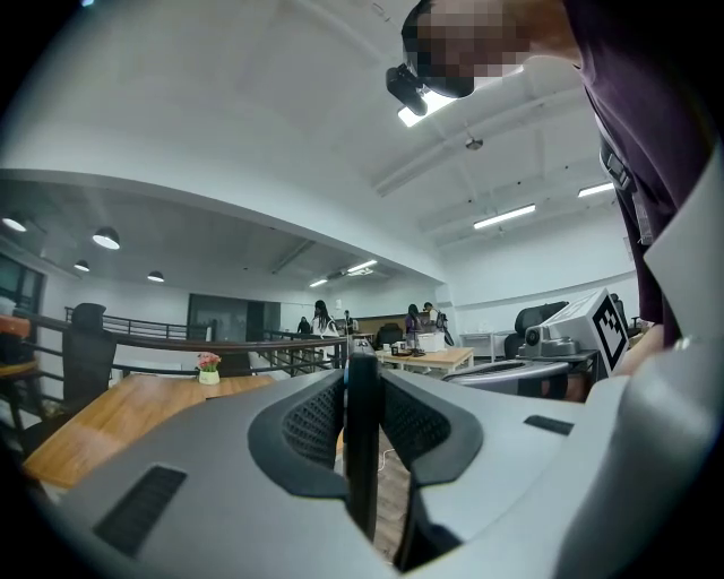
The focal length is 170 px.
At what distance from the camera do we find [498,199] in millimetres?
2986

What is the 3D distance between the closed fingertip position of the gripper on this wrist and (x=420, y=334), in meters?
2.350

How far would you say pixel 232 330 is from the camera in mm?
5330

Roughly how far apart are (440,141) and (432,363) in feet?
10.449

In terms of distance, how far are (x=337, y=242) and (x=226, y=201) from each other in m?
1.365

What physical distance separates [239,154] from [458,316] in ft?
18.551

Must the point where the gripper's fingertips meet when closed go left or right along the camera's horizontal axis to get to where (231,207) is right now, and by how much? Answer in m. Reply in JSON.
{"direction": "left", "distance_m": 1.274}

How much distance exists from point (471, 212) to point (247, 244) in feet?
19.929

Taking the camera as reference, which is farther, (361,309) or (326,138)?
(361,309)

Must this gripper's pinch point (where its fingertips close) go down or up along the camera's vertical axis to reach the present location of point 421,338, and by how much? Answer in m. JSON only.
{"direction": "down", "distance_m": 0.625}

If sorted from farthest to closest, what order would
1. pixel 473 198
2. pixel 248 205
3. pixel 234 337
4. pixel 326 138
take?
pixel 234 337, pixel 473 198, pixel 326 138, pixel 248 205

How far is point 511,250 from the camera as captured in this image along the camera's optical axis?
3610mm

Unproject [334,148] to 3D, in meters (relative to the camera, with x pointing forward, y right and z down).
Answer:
(2.254, -0.459, -2.252)

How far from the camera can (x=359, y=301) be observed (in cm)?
644.9

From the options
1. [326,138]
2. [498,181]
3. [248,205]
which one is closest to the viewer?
[248,205]

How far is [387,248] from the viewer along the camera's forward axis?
2.924 metres

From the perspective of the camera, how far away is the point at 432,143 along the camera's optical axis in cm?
209.1

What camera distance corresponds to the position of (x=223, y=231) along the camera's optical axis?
143.36 inches

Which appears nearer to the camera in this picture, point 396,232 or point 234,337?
point 396,232

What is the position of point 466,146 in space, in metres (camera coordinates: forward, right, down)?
(1.451, 1.202, -1.663)

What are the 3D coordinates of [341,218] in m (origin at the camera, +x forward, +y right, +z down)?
(2.276, -0.307, -0.989)

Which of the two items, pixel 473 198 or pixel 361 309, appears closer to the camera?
pixel 473 198

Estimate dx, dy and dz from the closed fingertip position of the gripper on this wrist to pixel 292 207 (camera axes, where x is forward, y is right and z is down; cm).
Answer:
(164.9, -81.3, -99.0)

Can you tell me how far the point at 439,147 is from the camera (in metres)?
2.078

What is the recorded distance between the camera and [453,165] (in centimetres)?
243.7

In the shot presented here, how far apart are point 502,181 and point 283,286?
24.016 feet

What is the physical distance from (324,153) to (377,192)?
4.004 ft
